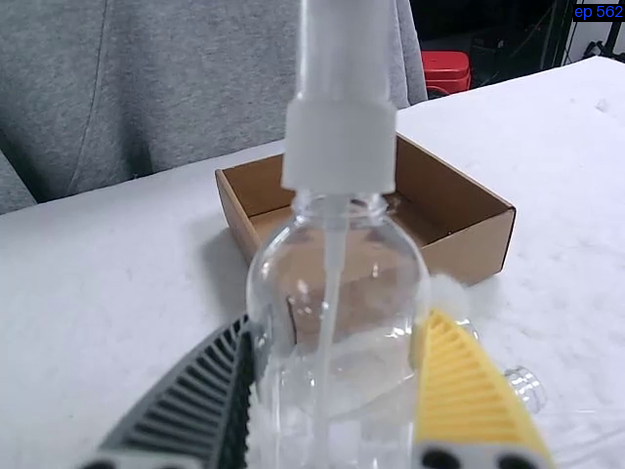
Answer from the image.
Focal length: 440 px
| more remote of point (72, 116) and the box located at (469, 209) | point (72, 116) |
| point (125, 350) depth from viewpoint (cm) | 27.2 |
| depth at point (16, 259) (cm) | 35.1 |
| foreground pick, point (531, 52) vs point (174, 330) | point (174, 330) |
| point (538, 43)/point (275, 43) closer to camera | point (275, 43) |
